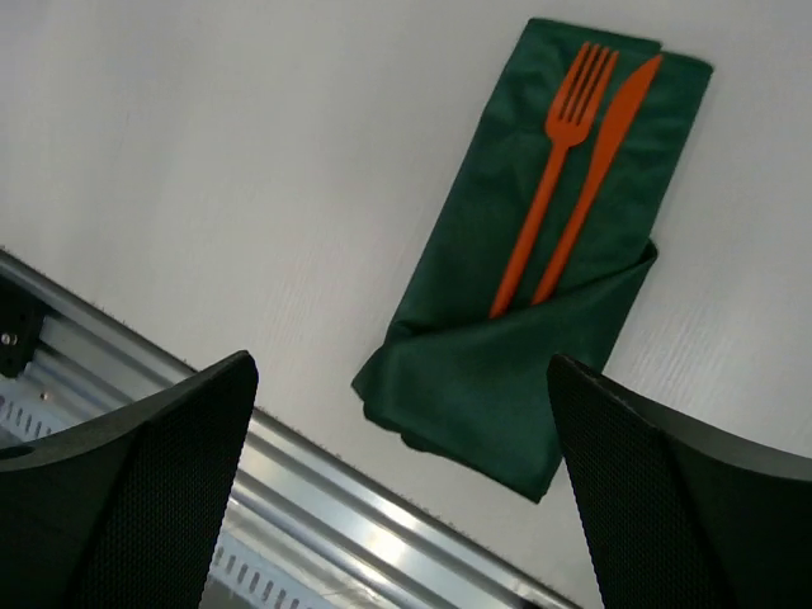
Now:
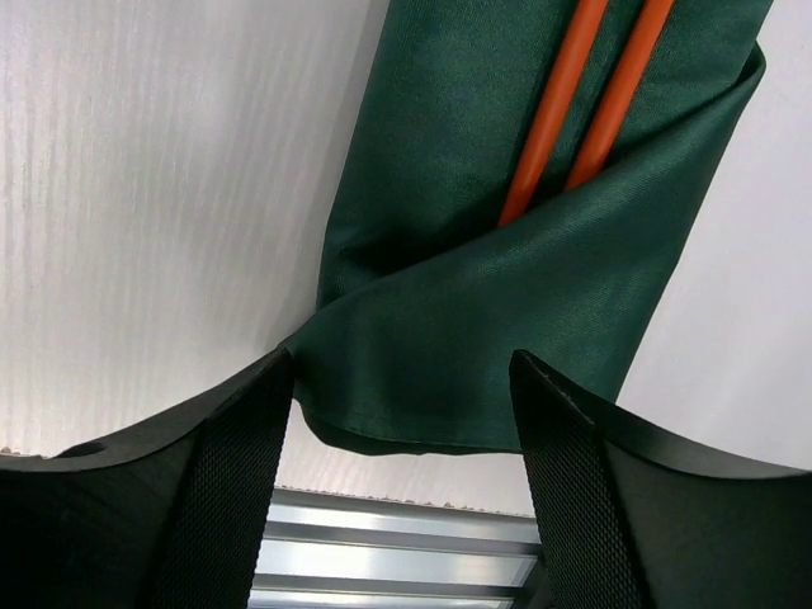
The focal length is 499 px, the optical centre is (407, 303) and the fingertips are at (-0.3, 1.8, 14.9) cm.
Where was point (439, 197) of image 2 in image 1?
[454, 303]
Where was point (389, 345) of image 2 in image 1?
[406, 370]
